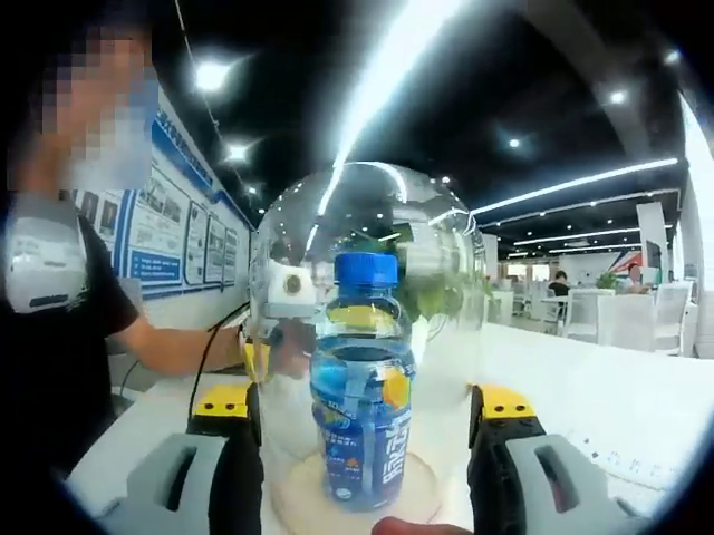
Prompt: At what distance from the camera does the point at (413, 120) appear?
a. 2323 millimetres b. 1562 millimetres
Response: a. 2323 millimetres

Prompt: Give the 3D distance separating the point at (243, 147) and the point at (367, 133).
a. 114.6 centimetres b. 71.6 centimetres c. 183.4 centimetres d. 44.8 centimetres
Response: c. 183.4 centimetres

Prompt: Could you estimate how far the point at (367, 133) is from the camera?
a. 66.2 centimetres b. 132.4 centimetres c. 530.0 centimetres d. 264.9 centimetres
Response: d. 264.9 centimetres

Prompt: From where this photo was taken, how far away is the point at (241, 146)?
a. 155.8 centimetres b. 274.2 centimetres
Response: b. 274.2 centimetres

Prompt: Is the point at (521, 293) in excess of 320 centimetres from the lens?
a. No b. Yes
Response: b. Yes

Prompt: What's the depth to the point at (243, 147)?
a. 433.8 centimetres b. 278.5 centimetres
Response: b. 278.5 centimetres

